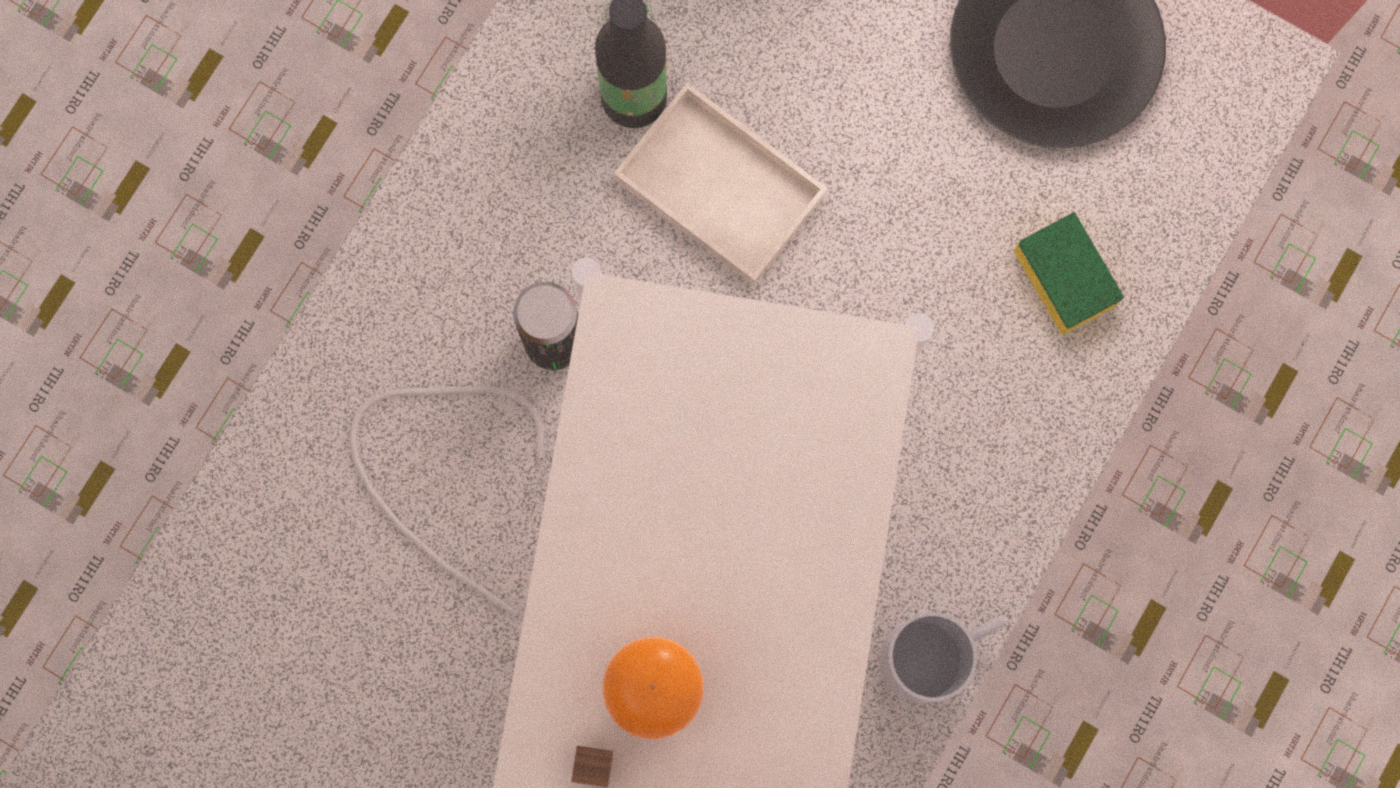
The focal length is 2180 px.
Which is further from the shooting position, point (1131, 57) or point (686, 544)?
point (1131, 57)

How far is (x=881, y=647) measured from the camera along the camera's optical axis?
188.3cm

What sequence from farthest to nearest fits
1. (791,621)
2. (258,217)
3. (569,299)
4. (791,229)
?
(258,217)
(791,229)
(569,299)
(791,621)

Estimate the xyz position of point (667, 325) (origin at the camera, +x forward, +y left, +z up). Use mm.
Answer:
(1402, 21, 44)

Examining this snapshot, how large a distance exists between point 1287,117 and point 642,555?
2.926 ft

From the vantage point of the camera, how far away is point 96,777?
1.87 m

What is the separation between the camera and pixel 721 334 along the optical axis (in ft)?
4.60

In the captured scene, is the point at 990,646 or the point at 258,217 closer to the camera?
the point at 990,646

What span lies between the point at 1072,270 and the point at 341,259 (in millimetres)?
647

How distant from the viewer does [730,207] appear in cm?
194.8

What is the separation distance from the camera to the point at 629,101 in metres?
1.88

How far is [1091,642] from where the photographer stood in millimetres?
2631

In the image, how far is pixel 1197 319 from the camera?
2696 mm

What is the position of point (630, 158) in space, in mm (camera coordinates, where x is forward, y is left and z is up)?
(1933, 62, 209)

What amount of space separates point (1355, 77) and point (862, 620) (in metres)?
1.65

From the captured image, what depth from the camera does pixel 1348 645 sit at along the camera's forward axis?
2.63 metres

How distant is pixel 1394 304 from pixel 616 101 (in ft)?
4.08
